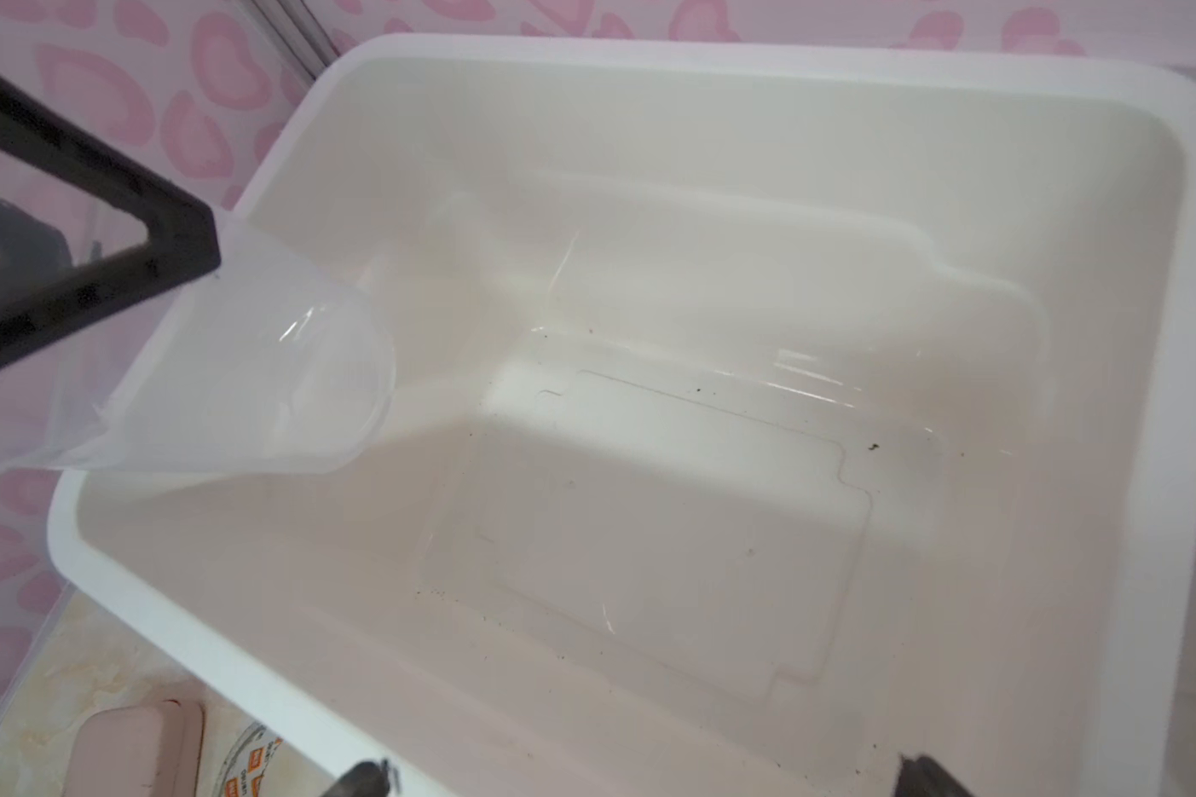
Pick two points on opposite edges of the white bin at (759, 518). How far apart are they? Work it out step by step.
Physical size ≈ 33.4 cm
Edges: (63, 479), (1195, 530)
Size in the image = √((1195 − 63)² + (530 − 479)²) = 1133 px
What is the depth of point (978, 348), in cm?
23.5
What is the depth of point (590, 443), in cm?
35.0
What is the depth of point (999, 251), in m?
0.20
